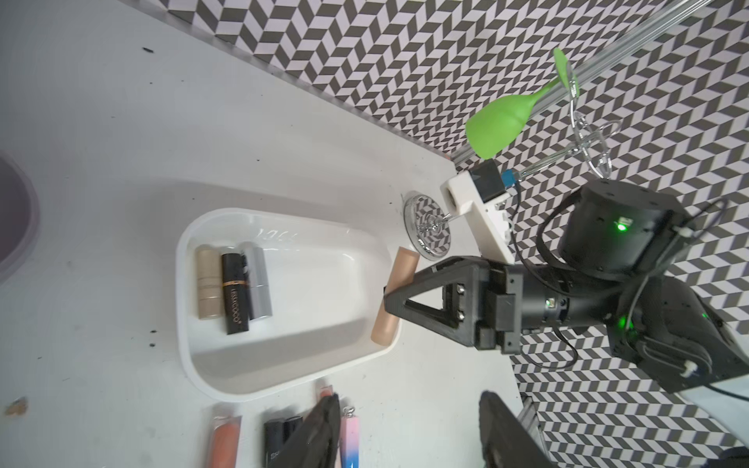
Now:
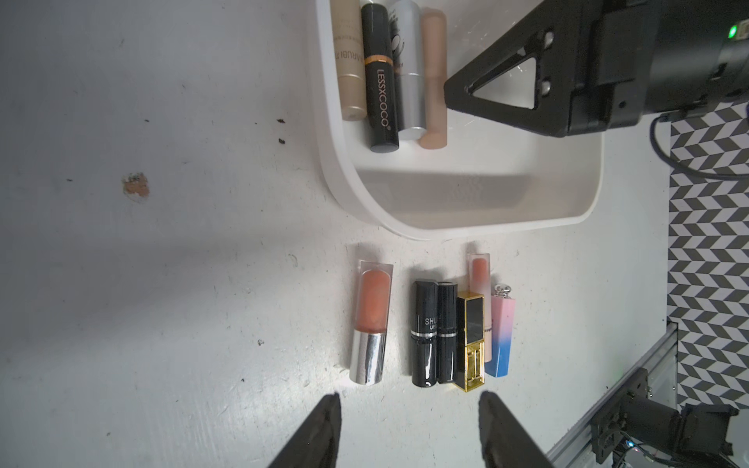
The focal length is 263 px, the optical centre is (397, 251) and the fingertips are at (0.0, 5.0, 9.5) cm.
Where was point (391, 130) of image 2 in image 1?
[242, 323]
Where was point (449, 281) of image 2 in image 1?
[298, 415]
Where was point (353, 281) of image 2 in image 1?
[207, 437]
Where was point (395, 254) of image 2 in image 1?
[248, 405]
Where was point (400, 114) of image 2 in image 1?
[250, 310]
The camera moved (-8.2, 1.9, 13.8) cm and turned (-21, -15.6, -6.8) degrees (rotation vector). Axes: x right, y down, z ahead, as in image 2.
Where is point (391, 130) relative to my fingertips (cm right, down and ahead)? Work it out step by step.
Same point in image 1: (242, 323)
Lens distortion: small, but non-square pixels can throw off triangulation
Depth by eye ~ 18.0 cm
Right of the camera ~ -0.4 cm
Down from the camera ~ -7.8 cm
Offset = (right, down, depth) - fingertips = (-0.4, -7.8, 18.0) - (0.0, 5.0, 9.5) = (-0.4, -12.8, 8.5) cm
If I closed now, would that point be between the fingertips? no
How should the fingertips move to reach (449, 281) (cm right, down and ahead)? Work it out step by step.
Same point in image 1: (298, 415)
Lens distortion: small
Corrected for the turn = (298, 415) rotated by (21, 15.6, 6.8) degrees = (372, 290)
Parallax in x = 372 - 449 = -77 px
Pixels from centre = 372 - 397 = -25 px
Depth = (focal length * move right - pixels from centre * move ahead) / parallax = (263 * (-8.2) - (-25) * 13.8) / (-77) = (-2156.6 - (-345)) / (-77) = -1811.6 / (-77) = 23.5 cm
Right of the camera ~ 4.7 cm
Down from the camera ~ 2.5 cm
Offset = (right, down, depth) - fingertips = (4.7, 2.5, 23.5) - (0.0, 5.0, 9.5) = (4.7, -2.5, 14.0) cm
If I closed now, would that point be between the fingertips? no
